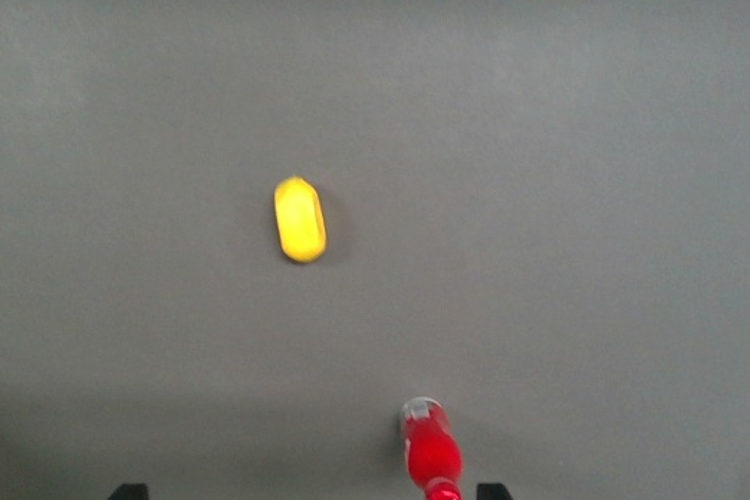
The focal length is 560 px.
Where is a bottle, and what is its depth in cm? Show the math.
Pixel: (431, 450)
Endpoints: (409, 468), (458, 449)
Span in pixels = √((458 - 409)² + (468 - 449)²) = 53 px
Physical span ≈ 4.8 cm
Distance from the camera = focal length × physical span / span in pixels = 560 × 4.8 / 53 = 50.7 cm
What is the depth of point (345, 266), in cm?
59.3
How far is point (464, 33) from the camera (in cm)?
55.3
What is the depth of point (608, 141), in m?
0.57
